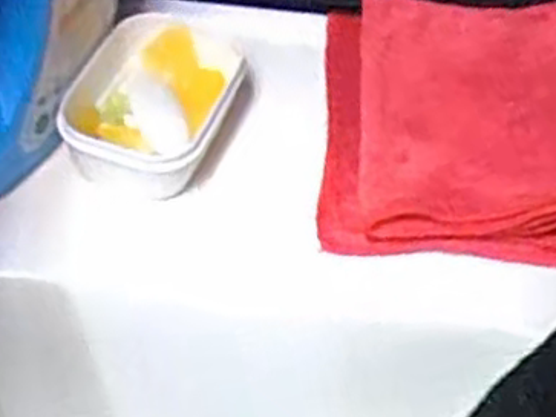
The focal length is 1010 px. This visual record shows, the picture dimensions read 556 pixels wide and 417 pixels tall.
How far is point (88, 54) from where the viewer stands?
0.550 m

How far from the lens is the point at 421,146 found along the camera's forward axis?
568 mm

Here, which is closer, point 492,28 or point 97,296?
point 97,296

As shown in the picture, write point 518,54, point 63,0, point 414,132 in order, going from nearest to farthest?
1. point 63,0
2. point 414,132
3. point 518,54

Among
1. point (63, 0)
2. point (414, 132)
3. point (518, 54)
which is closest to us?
point (63, 0)

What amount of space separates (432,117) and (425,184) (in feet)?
0.182

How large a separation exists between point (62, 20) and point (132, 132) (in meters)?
0.086

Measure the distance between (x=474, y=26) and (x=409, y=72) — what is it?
0.068 metres

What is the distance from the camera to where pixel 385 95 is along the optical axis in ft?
1.926

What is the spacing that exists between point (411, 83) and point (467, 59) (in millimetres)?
47

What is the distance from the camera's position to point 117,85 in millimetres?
578

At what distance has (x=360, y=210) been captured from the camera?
53.6cm

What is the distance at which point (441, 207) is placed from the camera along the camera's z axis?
0.533 metres

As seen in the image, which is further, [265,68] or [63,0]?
[265,68]

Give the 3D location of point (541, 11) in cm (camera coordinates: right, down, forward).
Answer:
(16.7, -12.5, 65.6)

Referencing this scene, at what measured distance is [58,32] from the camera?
0.515m

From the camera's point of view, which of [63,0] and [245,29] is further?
[245,29]

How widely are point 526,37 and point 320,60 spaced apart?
0.416ft

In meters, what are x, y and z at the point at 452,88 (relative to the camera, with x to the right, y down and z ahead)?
(0.101, -0.070, 0.599)

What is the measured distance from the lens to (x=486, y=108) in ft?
1.954

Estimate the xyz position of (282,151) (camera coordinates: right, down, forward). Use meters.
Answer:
(0.003, -0.036, 0.635)

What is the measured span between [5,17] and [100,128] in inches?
3.74

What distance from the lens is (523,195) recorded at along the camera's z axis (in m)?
0.543
